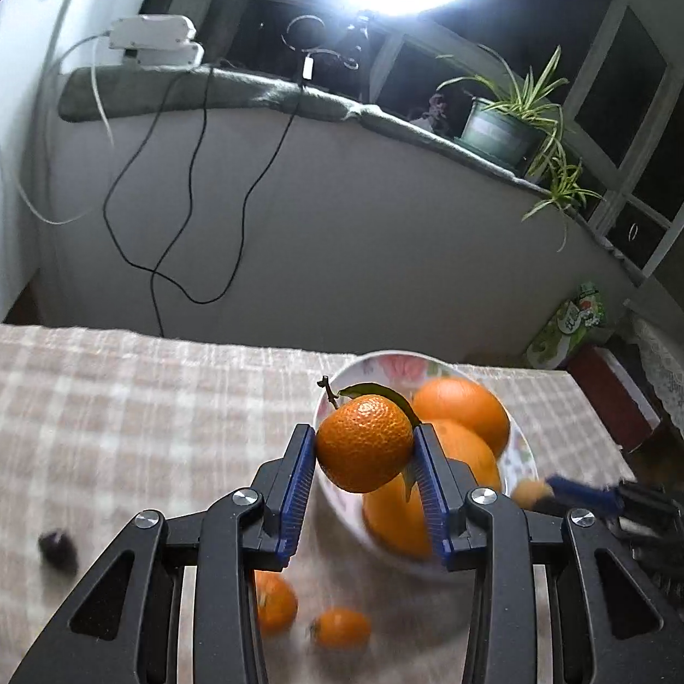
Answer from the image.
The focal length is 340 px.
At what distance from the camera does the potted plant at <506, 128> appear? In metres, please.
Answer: About 0.479 metres from the camera.
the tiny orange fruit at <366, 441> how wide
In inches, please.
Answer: Maybe 1.3 inches.
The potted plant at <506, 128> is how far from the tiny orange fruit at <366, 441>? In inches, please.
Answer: Straight line: 24.6 inches.
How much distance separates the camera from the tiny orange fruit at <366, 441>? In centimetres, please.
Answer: 10.5 centimetres.
